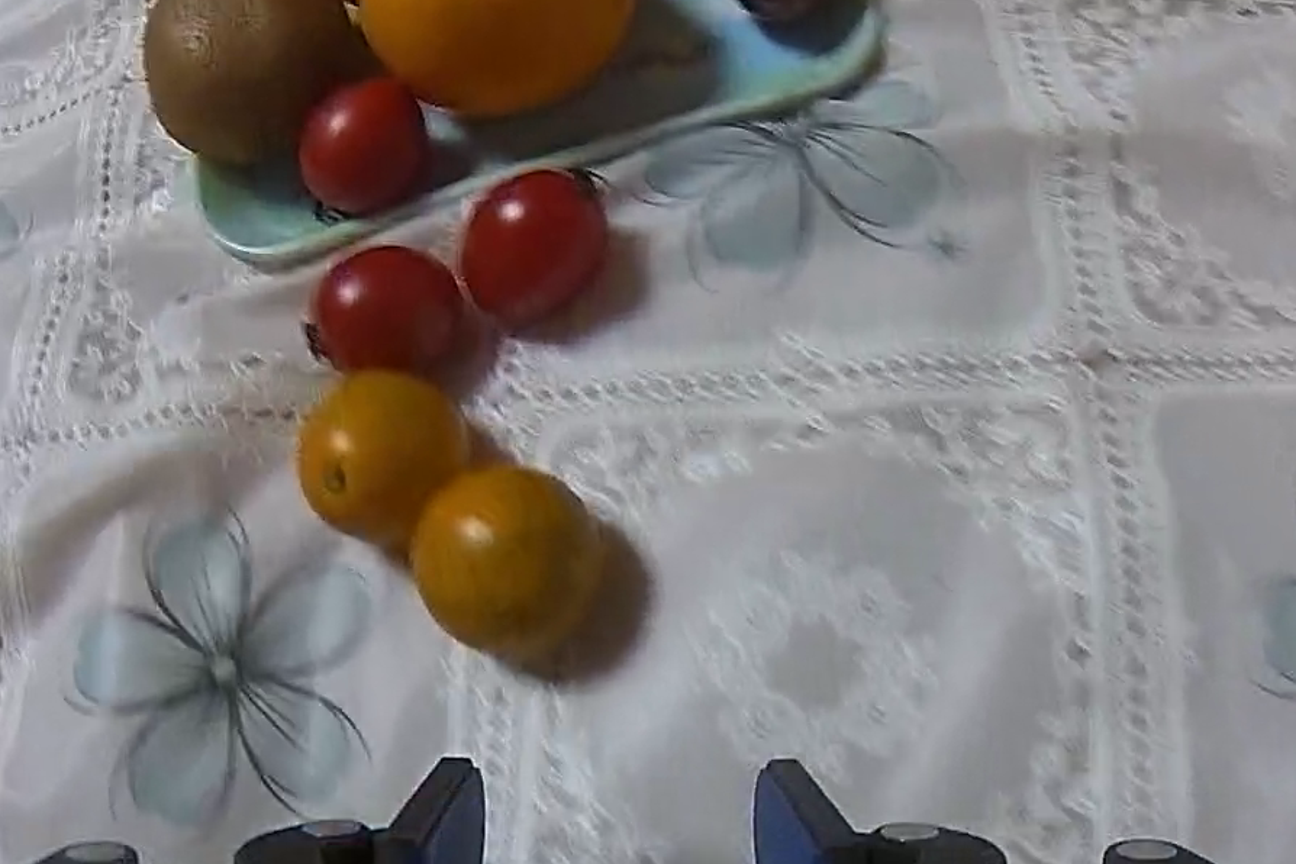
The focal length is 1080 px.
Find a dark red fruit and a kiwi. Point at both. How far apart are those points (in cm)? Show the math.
Dark red fruit: at (392, 305), depth ≈ 23.6 cm
Kiwi: at (247, 36), depth ≈ 24.3 cm
Difference across the image ≈ 8.7 cm
Depth difference = 24.3 − 23.6 = 0.7 cm
Distance = √(difference across the image² + depth difference²) = √(8.7² + 0.7²) = 8.7 cm
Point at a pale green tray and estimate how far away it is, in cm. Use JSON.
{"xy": [698, 63], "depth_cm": 26.9}
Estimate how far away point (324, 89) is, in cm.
25.4
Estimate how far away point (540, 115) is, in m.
0.27
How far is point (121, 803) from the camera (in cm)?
22.4
